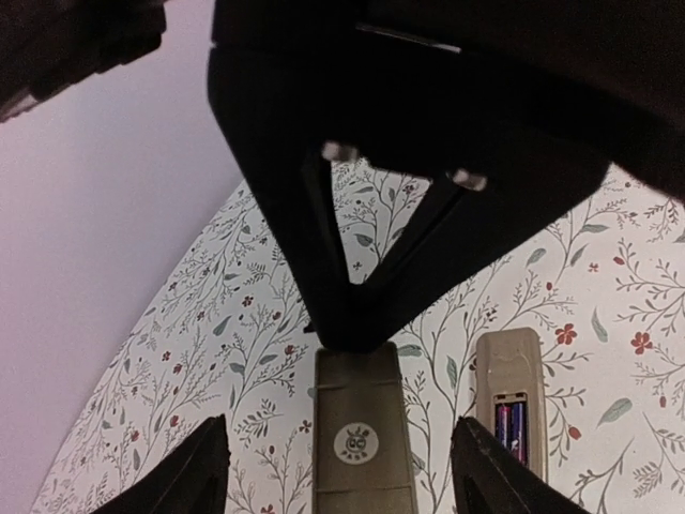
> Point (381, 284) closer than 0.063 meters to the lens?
Nope.
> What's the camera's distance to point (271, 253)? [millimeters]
485 millimeters.
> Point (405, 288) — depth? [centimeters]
7.9 centimeters.
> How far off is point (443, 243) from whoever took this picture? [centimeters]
6.7 centimeters.
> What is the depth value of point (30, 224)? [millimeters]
397 millimeters.
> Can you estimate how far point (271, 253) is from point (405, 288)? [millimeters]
420 millimeters.
